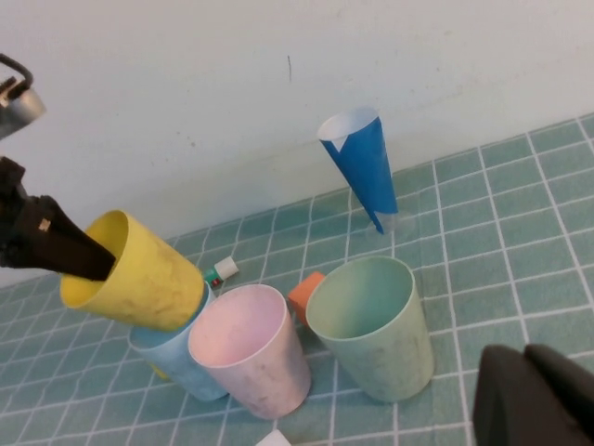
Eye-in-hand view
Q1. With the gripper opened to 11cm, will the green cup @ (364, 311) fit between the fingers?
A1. yes

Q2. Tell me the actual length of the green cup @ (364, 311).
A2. 9.8cm

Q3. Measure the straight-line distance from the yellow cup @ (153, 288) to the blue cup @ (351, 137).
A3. 20.0cm

